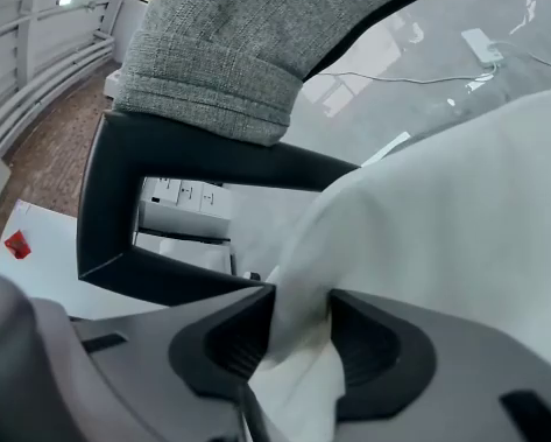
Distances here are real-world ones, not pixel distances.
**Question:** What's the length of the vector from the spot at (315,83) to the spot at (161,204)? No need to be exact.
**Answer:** approx. 137 centimetres

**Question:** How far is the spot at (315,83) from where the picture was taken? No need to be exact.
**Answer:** approx. 94 centimetres

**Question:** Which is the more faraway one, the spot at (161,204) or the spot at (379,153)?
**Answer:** the spot at (161,204)

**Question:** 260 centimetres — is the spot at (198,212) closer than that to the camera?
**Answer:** yes

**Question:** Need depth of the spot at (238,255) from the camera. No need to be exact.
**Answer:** approx. 133 centimetres

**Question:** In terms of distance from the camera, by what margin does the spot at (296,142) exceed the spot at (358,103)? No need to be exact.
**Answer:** approx. 32 centimetres

